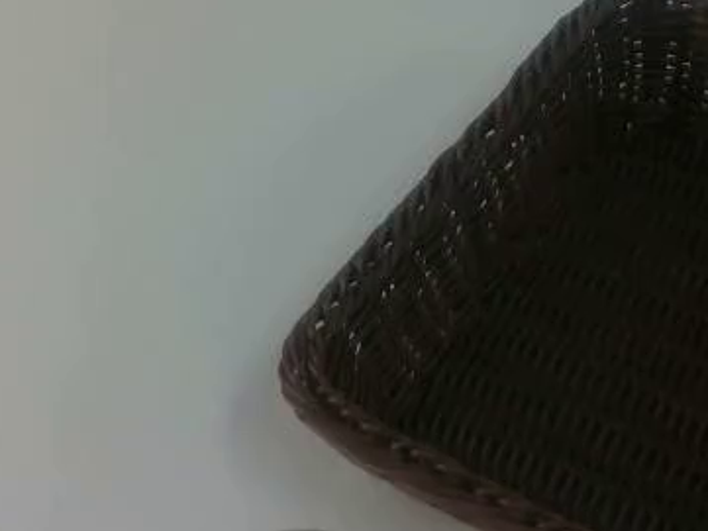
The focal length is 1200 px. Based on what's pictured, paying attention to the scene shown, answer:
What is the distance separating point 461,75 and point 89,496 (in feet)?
0.94

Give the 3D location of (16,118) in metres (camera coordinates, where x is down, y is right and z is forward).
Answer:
(-0.070, -0.160, 0.578)

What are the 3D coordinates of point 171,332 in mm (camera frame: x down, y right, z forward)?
(27, -75, 493)

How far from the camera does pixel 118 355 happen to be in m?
0.48

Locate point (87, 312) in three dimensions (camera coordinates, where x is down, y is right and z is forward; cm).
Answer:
(2.0, -11.0, 50.0)

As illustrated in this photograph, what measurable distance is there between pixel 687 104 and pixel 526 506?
0.27 meters

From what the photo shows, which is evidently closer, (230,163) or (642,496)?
(642,496)

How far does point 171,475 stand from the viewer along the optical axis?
44.8 centimetres

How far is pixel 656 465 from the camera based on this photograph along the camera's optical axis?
1.473 feet

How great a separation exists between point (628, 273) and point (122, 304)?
0.21m

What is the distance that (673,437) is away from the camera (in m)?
0.46

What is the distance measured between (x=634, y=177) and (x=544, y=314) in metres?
0.10

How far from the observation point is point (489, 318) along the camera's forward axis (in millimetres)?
495

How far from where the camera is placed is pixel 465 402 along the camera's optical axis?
46.8 cm

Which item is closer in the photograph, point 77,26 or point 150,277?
point 150,277

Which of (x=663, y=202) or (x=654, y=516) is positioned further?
(x=663, y=202)

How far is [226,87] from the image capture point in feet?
1.96

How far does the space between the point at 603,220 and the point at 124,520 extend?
0.800 ft

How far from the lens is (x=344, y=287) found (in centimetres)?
43.2

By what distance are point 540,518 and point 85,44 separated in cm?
36.5

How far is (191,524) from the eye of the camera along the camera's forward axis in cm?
43.5
